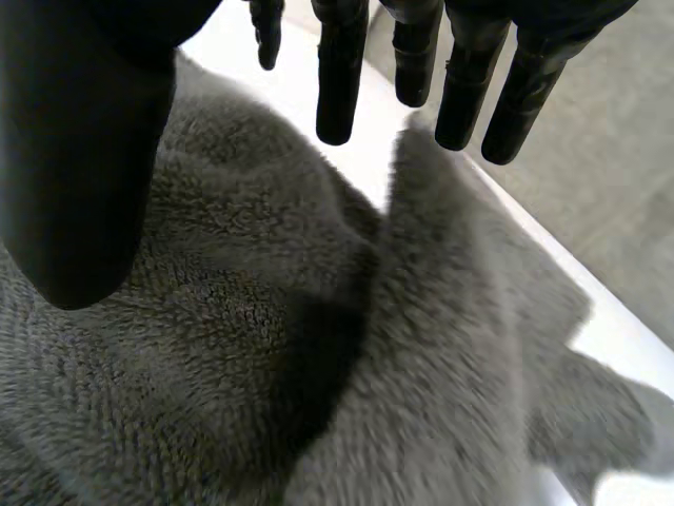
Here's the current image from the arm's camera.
1. How far is point [648, 72] from me, looking through this camera, in inches? Tell me briefly.
The picture puts point [648, 72] at a depth of 19.5 inches.
2. point [300, 21] or point [583, 55] nearer to camera
Use a full sentence.
Of point [300, 21] and point [583, 55], the camera is closer to point [583, 55].
3. Say whether point [656, 86] is located less than 45 inches from the camera that shot this. (Y/N)
Y
4. Work out how far point [621, 284] is from the camera's viewpoint. Measure in inches. Use a full sentence.
From the viewpoint of this photo, point [621, 284] is 20.4 inches away.
5. Depth reading at point [623, 176], in inches? Use a full sentence.
From the viewpoint of this photo, point [623, 176] is 20.3 inches away.
